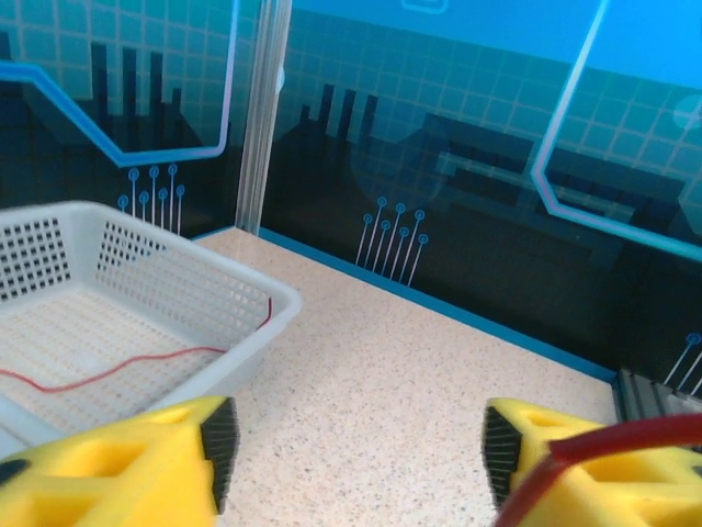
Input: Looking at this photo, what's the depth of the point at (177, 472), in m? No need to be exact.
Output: Around 0.07 m.
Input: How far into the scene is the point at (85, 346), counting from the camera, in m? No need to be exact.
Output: Depth: 0.45 m.
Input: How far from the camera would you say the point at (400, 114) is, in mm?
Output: About 710 mm.
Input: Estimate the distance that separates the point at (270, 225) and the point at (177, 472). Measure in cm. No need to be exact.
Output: The distance is about 85 cm.
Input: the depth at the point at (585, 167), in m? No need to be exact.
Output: 0.62 m, roughly.
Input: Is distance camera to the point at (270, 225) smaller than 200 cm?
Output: Yes
